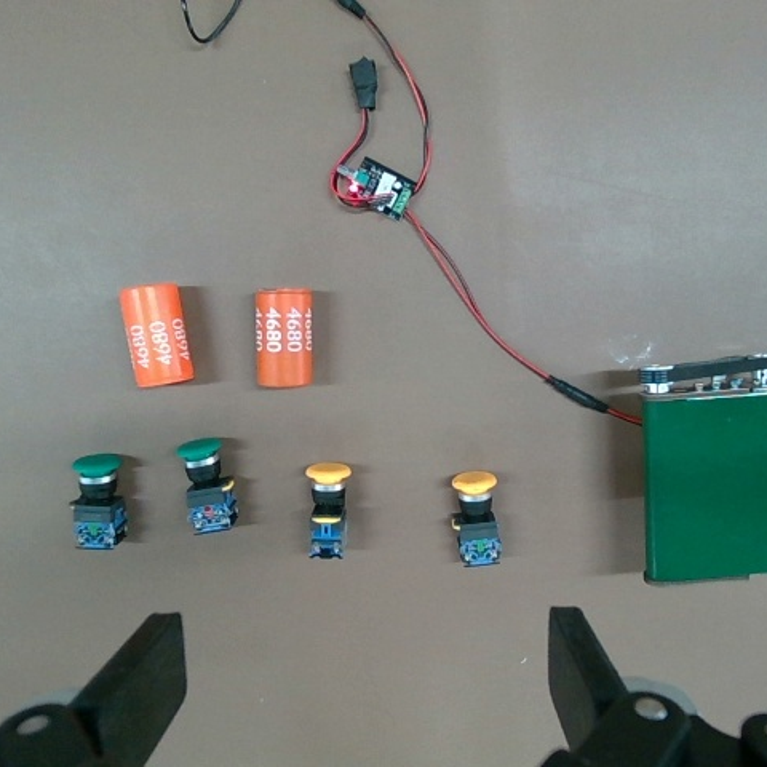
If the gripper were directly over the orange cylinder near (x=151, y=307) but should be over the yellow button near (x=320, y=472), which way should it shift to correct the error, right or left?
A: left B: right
B
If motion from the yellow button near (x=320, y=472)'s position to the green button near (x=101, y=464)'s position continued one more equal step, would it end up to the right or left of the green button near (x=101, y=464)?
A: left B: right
A
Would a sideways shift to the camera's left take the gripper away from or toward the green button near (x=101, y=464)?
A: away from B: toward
B
